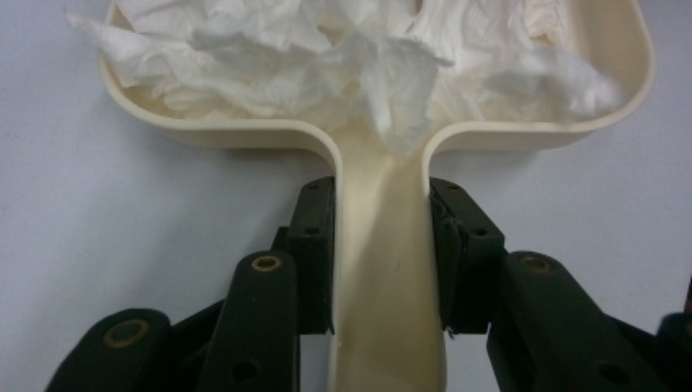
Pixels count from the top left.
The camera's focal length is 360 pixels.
Where in the image do you see a cream plastic dustpan, and how far from the camera (in centimeters)?

(384, 270), 9 cm

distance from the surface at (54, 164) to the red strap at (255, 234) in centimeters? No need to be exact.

not visible

